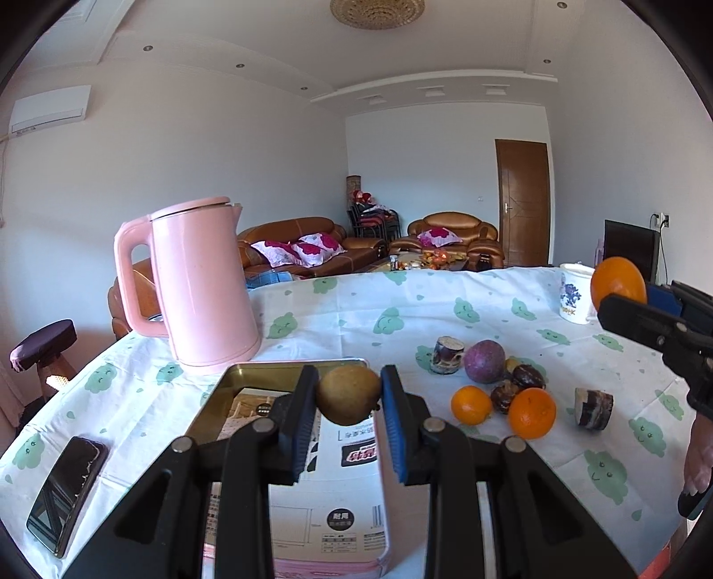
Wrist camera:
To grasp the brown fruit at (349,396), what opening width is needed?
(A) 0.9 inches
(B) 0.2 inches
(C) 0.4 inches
(A)
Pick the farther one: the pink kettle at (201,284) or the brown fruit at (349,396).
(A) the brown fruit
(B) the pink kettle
(B)
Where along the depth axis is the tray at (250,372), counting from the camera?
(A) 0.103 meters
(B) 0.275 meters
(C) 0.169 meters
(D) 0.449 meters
(B)
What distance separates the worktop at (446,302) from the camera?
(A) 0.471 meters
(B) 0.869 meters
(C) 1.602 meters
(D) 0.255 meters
(A)
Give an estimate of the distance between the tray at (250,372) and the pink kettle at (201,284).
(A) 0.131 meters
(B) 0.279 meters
(A)
